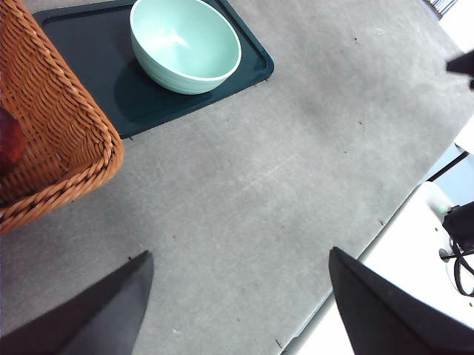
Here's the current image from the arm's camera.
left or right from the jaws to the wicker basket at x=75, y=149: left
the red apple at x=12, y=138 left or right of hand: left
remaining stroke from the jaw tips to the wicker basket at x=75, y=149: 171 mm
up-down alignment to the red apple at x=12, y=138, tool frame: up: 14 mm
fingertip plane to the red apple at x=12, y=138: 124 mm
